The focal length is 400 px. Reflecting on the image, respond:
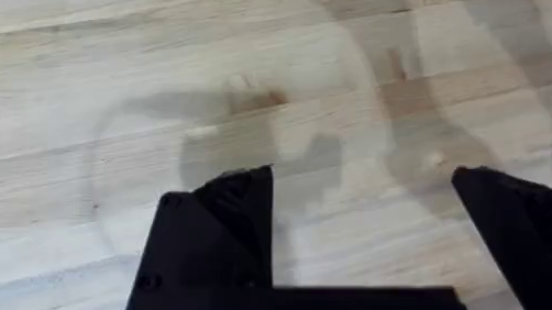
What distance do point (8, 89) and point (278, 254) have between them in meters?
0.371

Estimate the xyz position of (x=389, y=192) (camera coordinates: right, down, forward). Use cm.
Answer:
(15.2, 5.0, 53.7)

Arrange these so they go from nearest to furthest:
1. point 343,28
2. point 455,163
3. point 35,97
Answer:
1. point 35,97
2. point 343,28
3. point 455,163

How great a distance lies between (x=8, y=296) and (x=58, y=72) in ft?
0.862

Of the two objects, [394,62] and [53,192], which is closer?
[53,192]

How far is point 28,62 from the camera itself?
0.449 meters

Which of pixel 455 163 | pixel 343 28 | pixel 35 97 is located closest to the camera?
pixel 35 97

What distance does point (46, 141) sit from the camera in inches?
17.99

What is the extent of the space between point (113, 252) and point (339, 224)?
281mm

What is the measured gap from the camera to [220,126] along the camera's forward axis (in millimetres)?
492

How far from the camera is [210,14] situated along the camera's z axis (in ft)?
1.583

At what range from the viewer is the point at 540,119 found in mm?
572

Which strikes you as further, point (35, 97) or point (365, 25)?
point (365, 25)

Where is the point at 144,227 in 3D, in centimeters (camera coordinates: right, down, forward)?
(-15.8, 8.6, 48.1)

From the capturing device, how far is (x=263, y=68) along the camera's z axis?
498 millimetres

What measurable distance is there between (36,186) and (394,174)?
1.440ft

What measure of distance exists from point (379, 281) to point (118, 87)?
16.37 inches

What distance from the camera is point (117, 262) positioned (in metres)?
0.478

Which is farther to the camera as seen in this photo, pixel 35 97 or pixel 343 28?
pixel 343 28

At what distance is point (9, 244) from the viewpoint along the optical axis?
45.5cm

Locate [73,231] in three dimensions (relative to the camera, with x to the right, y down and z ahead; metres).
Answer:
(-0.236, 0.089, 0.467)

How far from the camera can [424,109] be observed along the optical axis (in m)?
0.540

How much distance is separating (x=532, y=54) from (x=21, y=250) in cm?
70.8
